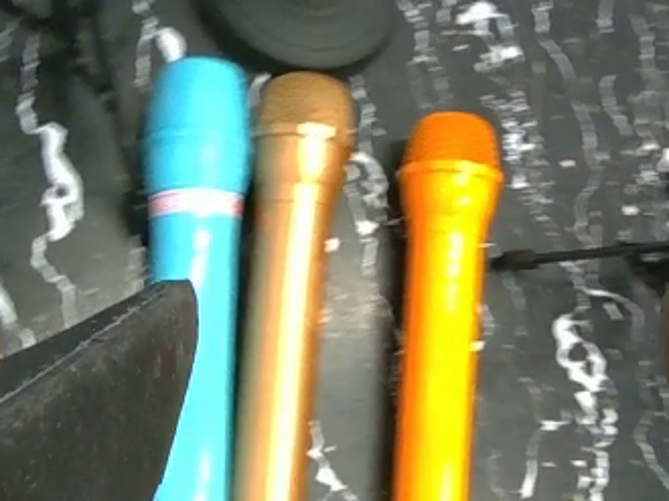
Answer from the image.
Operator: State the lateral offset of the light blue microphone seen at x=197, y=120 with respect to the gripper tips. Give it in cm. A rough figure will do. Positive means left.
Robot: +10
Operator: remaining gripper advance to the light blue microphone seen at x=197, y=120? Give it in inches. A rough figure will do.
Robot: 6
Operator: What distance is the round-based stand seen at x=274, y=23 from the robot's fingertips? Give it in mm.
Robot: 283
